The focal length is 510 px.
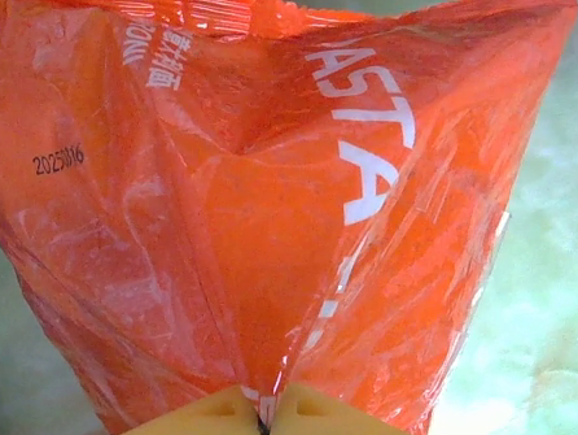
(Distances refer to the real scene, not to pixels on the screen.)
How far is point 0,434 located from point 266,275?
20.0 centimetres

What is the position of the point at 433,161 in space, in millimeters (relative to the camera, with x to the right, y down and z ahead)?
(33, -13, 120)

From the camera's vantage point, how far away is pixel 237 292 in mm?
84

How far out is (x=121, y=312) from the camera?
94mm

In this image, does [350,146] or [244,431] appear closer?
[244,431]

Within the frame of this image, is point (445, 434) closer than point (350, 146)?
No

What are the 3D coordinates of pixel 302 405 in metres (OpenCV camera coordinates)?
(0.002, 0.030, 0.081)

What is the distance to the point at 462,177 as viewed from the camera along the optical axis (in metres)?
0.130

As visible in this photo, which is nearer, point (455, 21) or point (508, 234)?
point (455, 21)

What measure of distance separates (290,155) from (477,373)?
21.6cm

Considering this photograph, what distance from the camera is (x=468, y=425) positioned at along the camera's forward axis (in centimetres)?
25.9

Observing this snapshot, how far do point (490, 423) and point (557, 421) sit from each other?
0.124 ft

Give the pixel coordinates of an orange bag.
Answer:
(249,169)

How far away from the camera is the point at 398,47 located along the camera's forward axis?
0.127m

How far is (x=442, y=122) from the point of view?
4.55 inches

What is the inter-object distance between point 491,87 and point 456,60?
0.012 m

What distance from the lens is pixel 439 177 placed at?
12.4cm

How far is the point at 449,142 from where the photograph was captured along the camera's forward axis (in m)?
0.122
